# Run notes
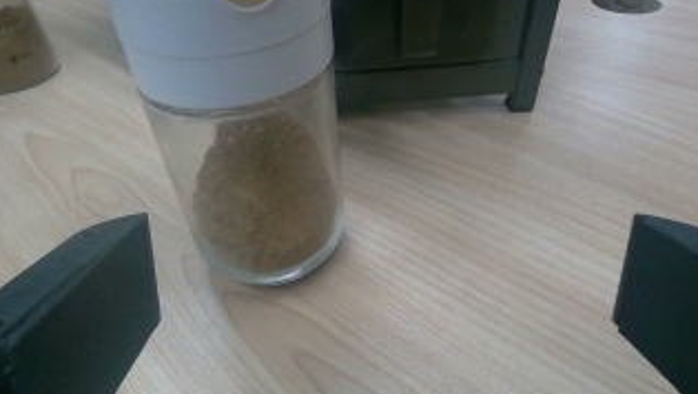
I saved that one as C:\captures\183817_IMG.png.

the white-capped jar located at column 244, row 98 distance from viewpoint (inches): 5
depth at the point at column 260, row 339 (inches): 7
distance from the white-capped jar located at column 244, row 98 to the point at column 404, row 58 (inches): 5
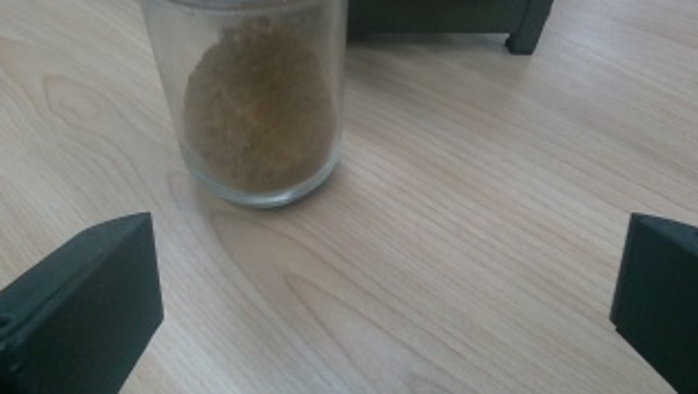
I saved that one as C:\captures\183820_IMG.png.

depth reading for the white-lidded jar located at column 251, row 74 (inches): 6
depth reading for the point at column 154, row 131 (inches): 8
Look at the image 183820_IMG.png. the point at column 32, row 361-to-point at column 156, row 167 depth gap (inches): 6
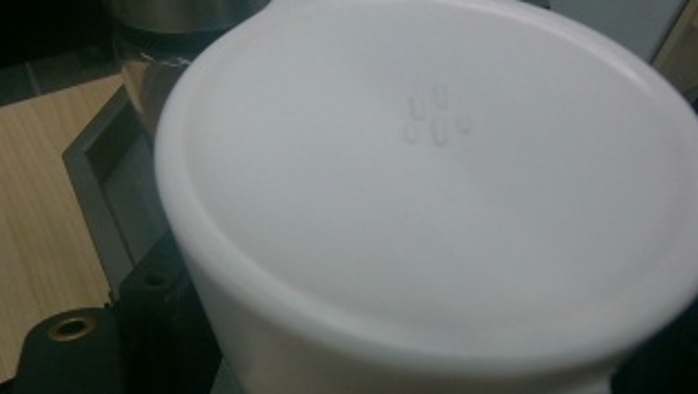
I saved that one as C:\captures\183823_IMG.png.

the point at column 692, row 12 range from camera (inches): 48
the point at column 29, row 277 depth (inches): 13
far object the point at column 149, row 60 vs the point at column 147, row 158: point at column 147, row 158
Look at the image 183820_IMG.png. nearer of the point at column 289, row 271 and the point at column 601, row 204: point at column 289, row 271
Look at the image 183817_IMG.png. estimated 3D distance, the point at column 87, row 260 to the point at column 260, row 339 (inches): 4
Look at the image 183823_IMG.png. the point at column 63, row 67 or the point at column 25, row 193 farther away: point at column 63, row 67
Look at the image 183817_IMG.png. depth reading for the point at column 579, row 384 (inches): 6
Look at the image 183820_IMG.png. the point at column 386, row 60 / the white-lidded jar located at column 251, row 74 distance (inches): 5
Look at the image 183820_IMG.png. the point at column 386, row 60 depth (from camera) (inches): 10
